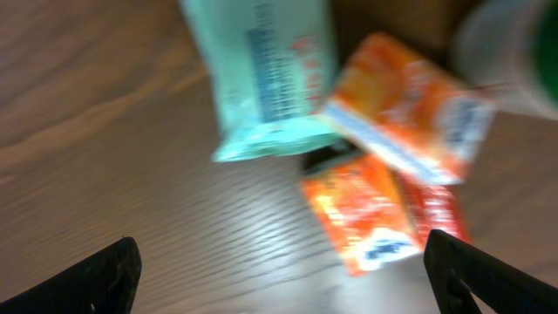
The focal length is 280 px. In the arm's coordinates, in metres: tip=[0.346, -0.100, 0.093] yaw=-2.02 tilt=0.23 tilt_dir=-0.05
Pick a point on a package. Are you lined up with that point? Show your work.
Package: at (264, 39)
Going straight down, the gripper lands at: (290, 173)
Error right in the picture ~ -0.013 m
Error up in the picture ~ 0.082 m
Picture right, in the arm's axes = (cos(yaw), sin(yaw)) = (cos(-2.02), sin(-2.02)) = (-0.434, -0.901)
Picture up, in the arm's axes = (-sin(yaw), cos(yaw)) = (0.901, -0.434)
Move = error right * picture right + error up * picture up = -0.013 * (-0.434, -0.901) + 0.082 * (0.901, -0.434) = (0.080, -0.024) m
Target = tip + move = (0.346, -0.100) + (0.080, -0.024) = (0.426, -0.124) m
Distance to move = sqrt(0.080**2 + (-0.024)**2) = 0.084 m
Lined up (within 0.02 m)? 0.084 >= 0.02, so no
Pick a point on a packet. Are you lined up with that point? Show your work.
Packet: at (378, 212)
Going straight down, the gripper lands at: (290, 173)
Error right in the picture ~ 0.054 m
Error up in the picture ~ -0.014 m
Picture right, in the arm's axes = (cos(yaw), sin(yaw)) = (cos(-2.02), sin(-2.02)) = (-0.434, -0.901)
Picture up, in the arm's axes = (-sin(yaw), cos(yaw)) = (0.901, -0.434)
Move = error right * picture right + error up * picture up = 0.054 * (-0.434, -0.901) + (-0.014) * (0.901, -0.434) = (-0.036, -0.043) m
Target = tip + move = (0.346, -0.100) + (-0.036, -0.043) = (0.310, -0.143) m
Distance to move = sqrt((-0.036)**2 + (-0.043)**2) = 0.056 m
Lined up (within 0.02 m)? 0.056 >= 0.02, so no
